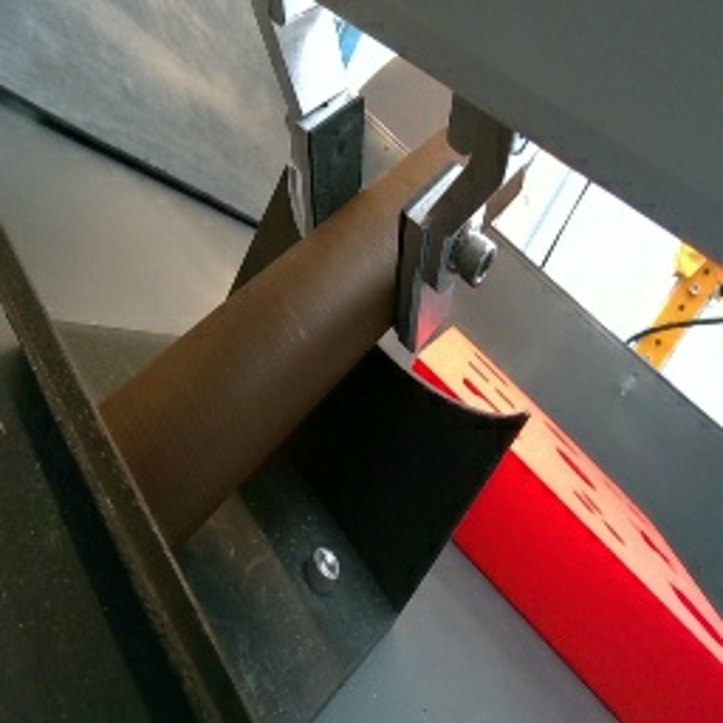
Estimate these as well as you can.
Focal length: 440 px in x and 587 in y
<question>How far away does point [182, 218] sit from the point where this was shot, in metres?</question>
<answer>Depth: 0.308 metres.</answer>
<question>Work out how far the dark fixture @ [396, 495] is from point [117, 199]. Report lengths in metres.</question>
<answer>Estimated: 0.216 metres.</answer>
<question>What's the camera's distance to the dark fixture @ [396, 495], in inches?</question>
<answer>About 6.1 inches from the camera.</answer>
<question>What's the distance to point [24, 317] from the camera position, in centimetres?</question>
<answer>Roughly 8.9 centimetres.</answer>
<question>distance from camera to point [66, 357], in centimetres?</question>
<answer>Depth: 8.5 centimetres.</answer>
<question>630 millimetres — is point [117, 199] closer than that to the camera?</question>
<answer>Yes</answer>
